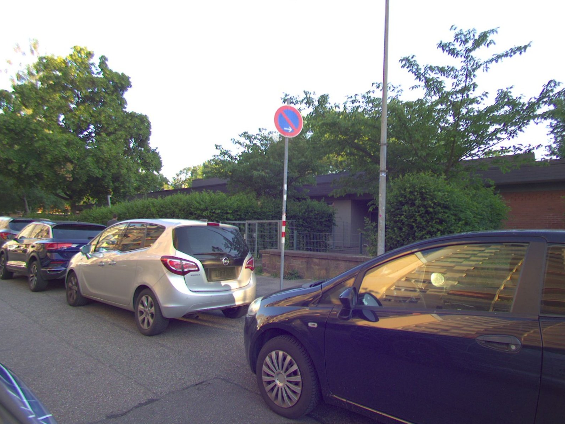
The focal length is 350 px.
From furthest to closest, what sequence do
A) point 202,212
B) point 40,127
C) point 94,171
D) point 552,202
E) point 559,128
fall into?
1. point 559,128
2. point 40,127
3. point 94,171
4. point 552,202
5. point 202,212

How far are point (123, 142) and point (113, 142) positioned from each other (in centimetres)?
70

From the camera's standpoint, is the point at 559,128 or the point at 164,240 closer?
the point at 164,240

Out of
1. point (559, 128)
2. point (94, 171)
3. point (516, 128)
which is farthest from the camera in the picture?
point (559, 128)

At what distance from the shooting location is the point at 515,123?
893 centimetres

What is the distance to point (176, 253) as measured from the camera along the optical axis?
15.4ft

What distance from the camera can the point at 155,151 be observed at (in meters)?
29.1

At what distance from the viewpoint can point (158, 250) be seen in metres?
4.85

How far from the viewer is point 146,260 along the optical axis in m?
4.91

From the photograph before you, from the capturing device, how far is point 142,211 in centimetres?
1585

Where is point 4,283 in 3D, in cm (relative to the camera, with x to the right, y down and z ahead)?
(-693, 173, 908)

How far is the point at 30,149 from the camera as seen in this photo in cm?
2128

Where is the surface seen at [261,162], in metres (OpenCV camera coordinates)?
(-0.89, -2.08, 15.19)

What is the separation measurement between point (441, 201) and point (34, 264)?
8844 mm

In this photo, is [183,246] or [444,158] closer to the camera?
[183,246]

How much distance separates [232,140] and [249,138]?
85 centimetres

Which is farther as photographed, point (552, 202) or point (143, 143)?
point (143, 143)

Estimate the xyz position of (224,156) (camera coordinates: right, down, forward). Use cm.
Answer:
(-281, -261, 1722)

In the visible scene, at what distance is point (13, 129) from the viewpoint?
2047 centimetres

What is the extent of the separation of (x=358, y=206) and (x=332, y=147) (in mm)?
8683

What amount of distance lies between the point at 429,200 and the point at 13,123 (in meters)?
22.9

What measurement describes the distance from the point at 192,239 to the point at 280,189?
12447 millimetres

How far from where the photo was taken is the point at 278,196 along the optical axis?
17.0m
